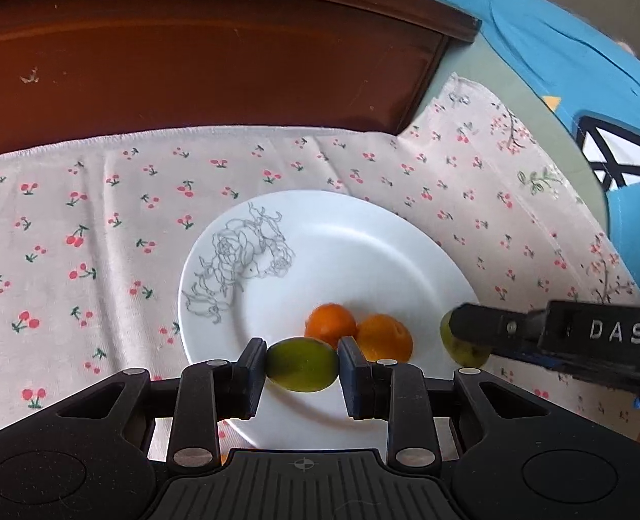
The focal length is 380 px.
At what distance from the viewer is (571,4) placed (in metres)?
0.747

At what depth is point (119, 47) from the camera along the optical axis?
0.213 metres

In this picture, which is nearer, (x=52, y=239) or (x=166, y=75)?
(x=52, y=239)

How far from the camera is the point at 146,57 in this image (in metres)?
0.231

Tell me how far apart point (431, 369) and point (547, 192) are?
0.198 meters

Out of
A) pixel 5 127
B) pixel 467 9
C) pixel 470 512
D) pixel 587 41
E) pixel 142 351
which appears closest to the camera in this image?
pixel 470 512

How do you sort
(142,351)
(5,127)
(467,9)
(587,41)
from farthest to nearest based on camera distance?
(467,9) > (587,41) > (5,127) > (142,351)

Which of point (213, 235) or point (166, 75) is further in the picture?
point (166, 75)

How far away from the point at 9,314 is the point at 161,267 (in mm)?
102

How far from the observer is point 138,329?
0.189 meters

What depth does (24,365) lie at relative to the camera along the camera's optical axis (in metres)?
0.150

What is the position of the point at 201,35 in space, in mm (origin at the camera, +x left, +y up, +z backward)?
(87, 167, -238)

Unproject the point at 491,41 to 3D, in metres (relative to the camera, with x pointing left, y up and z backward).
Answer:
(-0.178, 0.222, -0.315)

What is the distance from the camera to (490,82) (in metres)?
0.327

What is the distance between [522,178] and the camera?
0.314m

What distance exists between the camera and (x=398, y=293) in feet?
0.862

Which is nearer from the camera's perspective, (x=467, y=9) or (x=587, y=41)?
(x=587, y=41)

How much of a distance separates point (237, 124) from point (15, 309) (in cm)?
24.2

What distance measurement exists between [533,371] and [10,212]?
40.9 cm

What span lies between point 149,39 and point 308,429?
0.274 m

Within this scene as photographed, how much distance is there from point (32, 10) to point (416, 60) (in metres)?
0.352

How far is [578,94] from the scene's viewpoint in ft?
0.824

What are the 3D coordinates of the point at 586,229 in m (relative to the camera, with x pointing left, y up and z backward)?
(-0.230, 0.025, -0.268)
